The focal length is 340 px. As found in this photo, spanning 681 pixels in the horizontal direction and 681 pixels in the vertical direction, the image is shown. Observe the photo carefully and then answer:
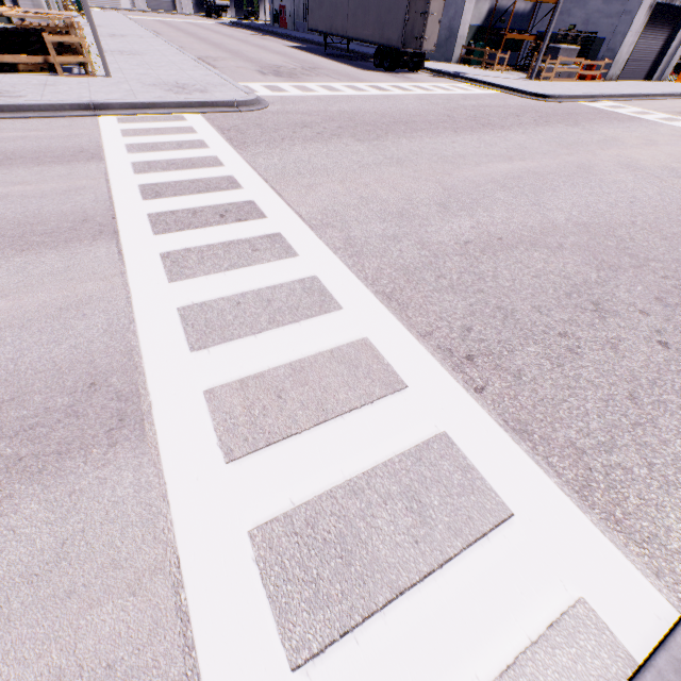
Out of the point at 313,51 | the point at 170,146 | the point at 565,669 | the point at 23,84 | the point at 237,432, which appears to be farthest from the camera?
the point at 313,51

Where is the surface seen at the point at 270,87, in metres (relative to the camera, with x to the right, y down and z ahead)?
(-3.16, -11.44, 15.41)

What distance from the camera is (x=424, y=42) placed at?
2166cm

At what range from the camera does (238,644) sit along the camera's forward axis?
203cm

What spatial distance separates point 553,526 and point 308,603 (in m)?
1.93

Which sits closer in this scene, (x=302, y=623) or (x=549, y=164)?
(x=302, y=623)

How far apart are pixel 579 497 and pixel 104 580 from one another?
3.56 metres

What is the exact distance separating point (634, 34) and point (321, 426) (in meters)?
37.4

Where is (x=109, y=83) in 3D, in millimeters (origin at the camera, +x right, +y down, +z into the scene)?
(-8326, -9245, 12250)

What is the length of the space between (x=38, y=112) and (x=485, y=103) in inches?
695

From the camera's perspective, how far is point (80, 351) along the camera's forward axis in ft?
11.7

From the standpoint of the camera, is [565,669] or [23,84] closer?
[565,669]

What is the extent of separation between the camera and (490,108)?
15648mm

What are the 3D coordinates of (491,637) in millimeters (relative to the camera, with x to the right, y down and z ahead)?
(943, 1863, 2133)

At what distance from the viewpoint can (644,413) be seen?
138 inches

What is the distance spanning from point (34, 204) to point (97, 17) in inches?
1990

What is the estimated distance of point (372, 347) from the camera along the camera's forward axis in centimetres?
391

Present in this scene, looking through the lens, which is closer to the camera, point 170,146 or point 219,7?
point 170,146

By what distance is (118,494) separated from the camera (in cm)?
258

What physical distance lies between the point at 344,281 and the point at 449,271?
65.8 inches

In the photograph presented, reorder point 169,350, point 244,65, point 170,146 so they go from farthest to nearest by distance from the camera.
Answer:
point 244,65 → point 170,146 → point 169,350

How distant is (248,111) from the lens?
11758 millimetres

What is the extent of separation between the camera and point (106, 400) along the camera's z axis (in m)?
3.16
